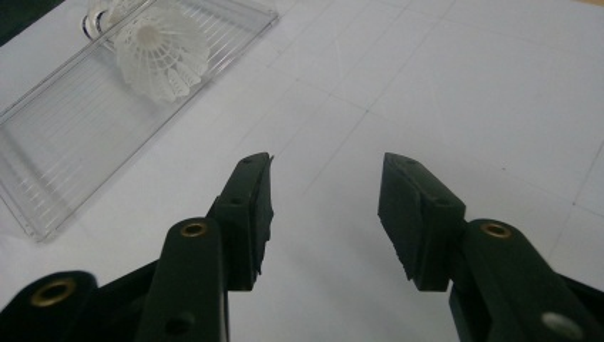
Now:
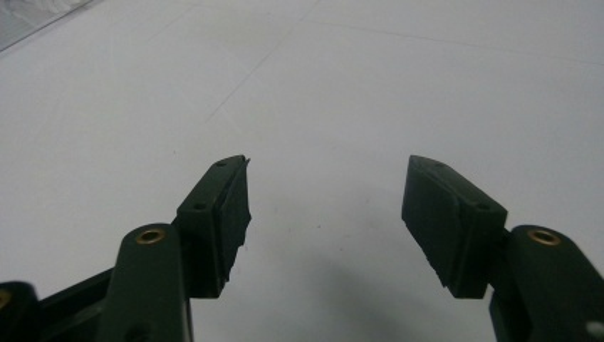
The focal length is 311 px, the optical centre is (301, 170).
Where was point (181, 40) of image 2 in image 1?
[359, 209]
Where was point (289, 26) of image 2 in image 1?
[551, 218]
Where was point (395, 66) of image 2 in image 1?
out of view
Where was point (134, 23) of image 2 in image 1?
[278, 141]
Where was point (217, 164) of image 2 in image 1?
on the gripper
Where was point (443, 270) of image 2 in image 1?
on the gripper
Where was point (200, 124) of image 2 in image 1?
out of view
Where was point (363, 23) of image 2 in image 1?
out of view
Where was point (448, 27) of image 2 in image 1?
out of view
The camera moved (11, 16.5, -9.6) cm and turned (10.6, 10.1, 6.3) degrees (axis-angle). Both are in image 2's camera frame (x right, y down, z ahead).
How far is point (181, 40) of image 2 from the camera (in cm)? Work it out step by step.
In image 1: (359, 209)
Lens distortion: small
Corrected for the turn = (359, 209) rotated by (-10.6, -10.1, -6.3) degrees = (312, 264)
Parallax in y = 264 - 40 = 224 px
Pixels from centre = 264 - 170 = 94 px
Depth = (focal length * move down - pixels from centre * move ahead) / parallax = (311 * 16.5 - 94 * (-9.6)) / 224 = (5131.5 - (-902.4)) / 224 = 6033.9 / 224 = 26.9 cm
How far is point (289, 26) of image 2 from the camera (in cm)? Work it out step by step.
In image 1: (551, 218)
Lens distortion: small
Corrected for the turn = (551, 218) rotated by (-10.6, -10.1, -6.3) degrees = (484, 247)
Parallax in y = 247 - 26 = 221 px
Pixels from centre = 247 - 170 = 77 px
Depth = (focal length * move down - pixels from centre * move ahead) / parallax = (311 * 16.5 - 77 * (-9.6)) / 221 = (5131.5 - (-739.2)) / 221 = 5870.7 / 221 = 26.6 cm
